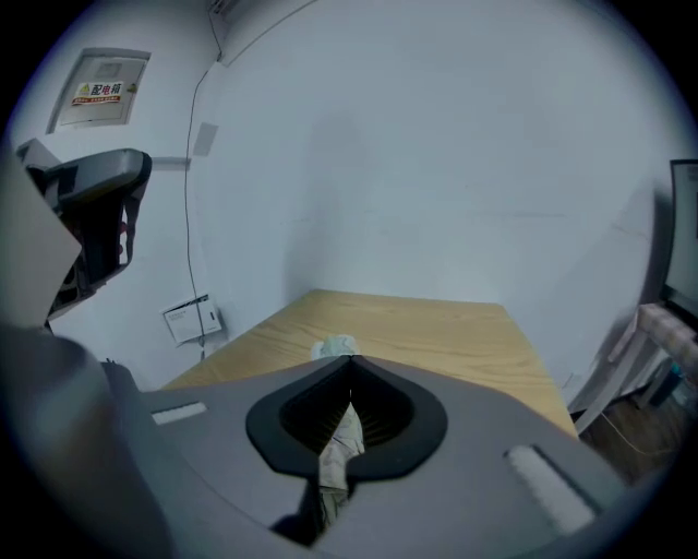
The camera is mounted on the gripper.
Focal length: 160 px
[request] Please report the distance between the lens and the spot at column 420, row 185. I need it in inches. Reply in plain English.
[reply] From the viewpoint of this photo, the spot at column 420, row 185 is 14.5 inches away.
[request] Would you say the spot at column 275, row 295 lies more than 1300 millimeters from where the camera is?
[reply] No.
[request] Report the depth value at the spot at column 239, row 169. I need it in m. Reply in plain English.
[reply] In this image, the depth of the spot at column 239, row 169 is roughly 0.577 meters.
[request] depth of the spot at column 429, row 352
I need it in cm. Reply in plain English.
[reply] The spot at column 429, row 352 appears at a camera distance of 26.1 centimeters.
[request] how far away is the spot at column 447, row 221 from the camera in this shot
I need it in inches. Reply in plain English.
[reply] The camera sees the spot at column 447, row 221 at a depth of 14.5 inches.
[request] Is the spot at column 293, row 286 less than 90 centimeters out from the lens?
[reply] Yes.
